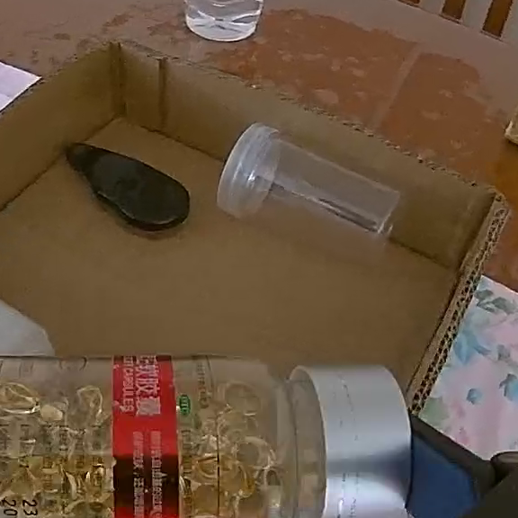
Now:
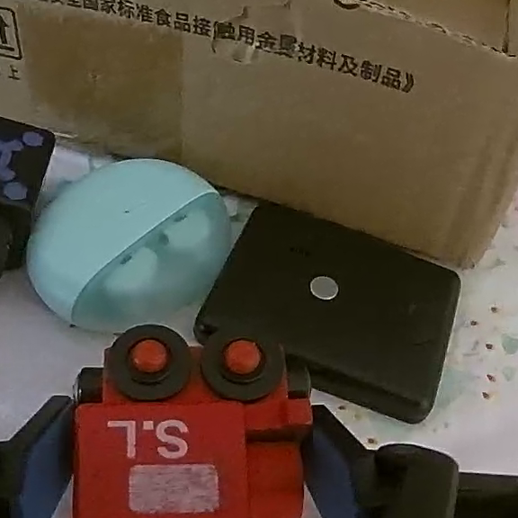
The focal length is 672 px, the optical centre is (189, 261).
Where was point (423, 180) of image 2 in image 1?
out of view
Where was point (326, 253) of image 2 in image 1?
out of view
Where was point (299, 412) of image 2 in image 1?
out of view
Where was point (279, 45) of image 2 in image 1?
out of view
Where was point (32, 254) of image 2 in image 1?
out of view
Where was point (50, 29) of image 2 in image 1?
out of view
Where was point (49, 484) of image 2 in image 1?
on the gripper
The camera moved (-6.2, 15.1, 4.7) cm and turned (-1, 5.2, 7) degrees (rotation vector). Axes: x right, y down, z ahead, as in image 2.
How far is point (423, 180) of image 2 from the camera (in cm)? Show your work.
Same point in image 1: out of view, so can't triangulate
Depth ~ 17.2 cm
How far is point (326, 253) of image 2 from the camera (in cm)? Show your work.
Same point in image 1: out of view, so can't triangulate
Depth ~ 18.9 cm
